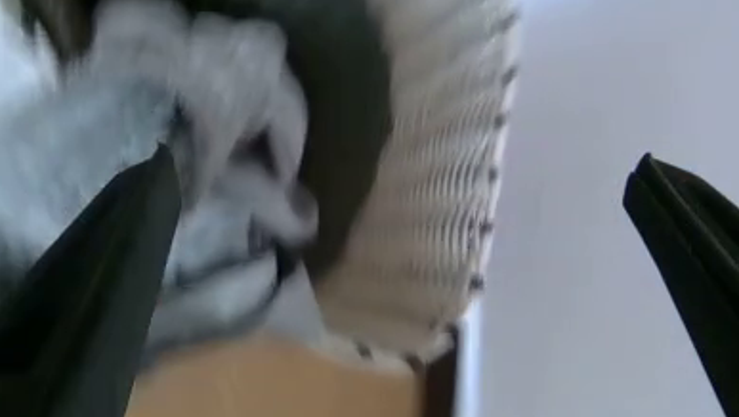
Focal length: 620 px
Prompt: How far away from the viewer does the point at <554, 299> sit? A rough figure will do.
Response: Estimated at 0.74 metres.

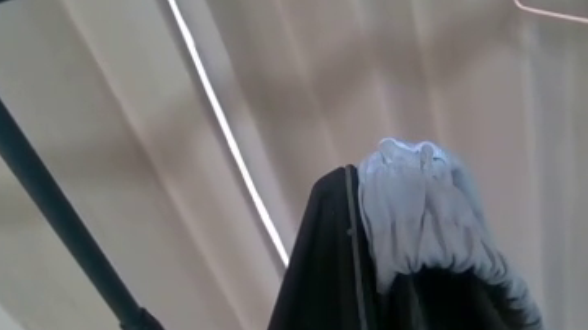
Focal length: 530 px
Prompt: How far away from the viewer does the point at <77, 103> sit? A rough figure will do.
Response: Estimated at 0.65 metres.

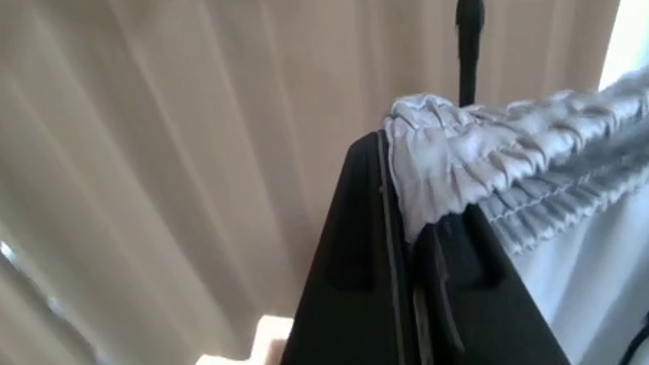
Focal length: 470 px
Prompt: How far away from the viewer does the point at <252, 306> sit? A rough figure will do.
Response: Estimated at 1.06 metres.

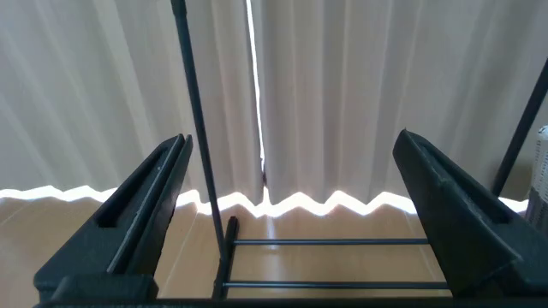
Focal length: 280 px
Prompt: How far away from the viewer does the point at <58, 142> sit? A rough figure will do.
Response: Estimated at 1.15 metres.

